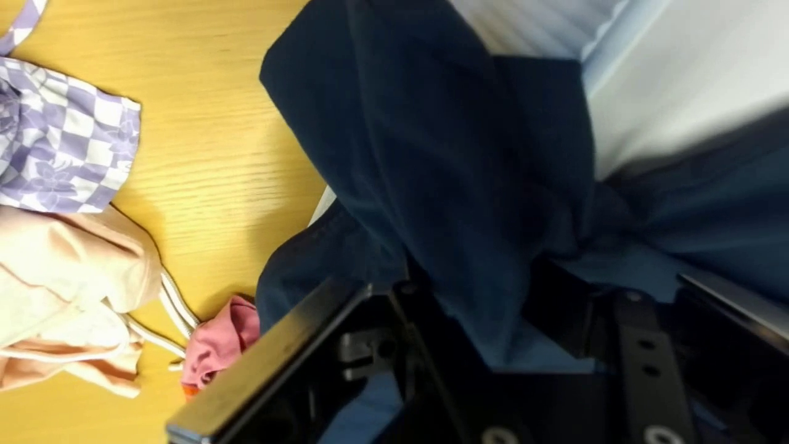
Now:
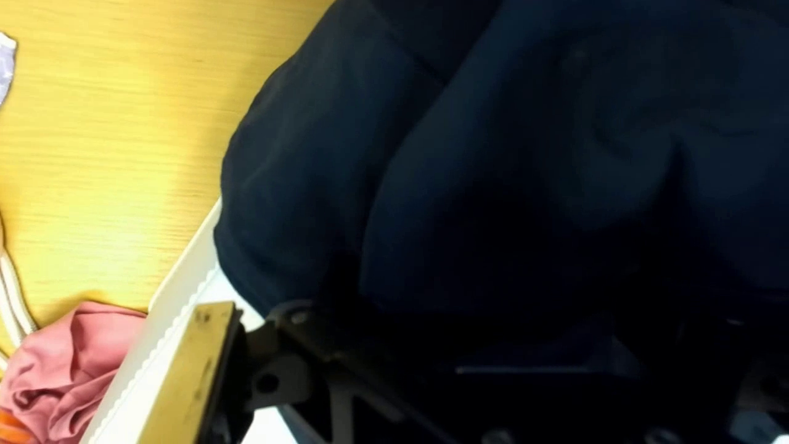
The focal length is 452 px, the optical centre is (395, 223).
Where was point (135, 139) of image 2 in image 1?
[255, 155]
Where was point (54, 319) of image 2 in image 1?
[213, 312]
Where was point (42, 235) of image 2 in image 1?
[189, 249]
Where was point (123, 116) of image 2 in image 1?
[241, 138]
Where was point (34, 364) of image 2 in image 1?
[210, 351]
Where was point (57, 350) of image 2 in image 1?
[226, 338]
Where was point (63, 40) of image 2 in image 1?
[177, 81]
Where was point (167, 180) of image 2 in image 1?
[287, 185]
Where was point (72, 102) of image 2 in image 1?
[194, 134]
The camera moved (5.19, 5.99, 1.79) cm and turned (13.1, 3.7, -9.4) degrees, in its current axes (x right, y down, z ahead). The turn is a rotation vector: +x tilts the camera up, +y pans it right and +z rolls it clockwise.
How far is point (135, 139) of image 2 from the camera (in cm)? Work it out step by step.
In image 1: (255, 155)
Lens distortion: small
Without the rotation = (255, 155) rotated by (-13.1, -3.7, 9.4) degrees = (229, 234)
Shift in y = 234 - 139 = 95 px
Pixels from centre = 234 - 223 = 11 px
Depth = (focal length * move down - pixels from centre * move ahead) / shift = (452 * 5.99 - 11 * 1.79) / 95 = (2707.48 - 19.69) / 95 = 2687.79 / 95 = 28.3 cm
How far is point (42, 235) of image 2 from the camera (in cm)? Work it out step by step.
In image 1: (189, 249)
Lens distortion: small
Without the rotation = (189, 249) rotated by (-13.1, -3.7, 9.4) degrees = (135, 319)
Shift in x = 135 - 42 = 93 px
Pixels from centre = 135 - 395 = -260 px
Depth = (focal length * move right - pixels from centre * move ahead) / shift = (452 * 5.19 - (-260) * 1.79) / 93 = (2345.88 - (-465.4)) / 93 = 2811.28 / 93 = 30.2 cm
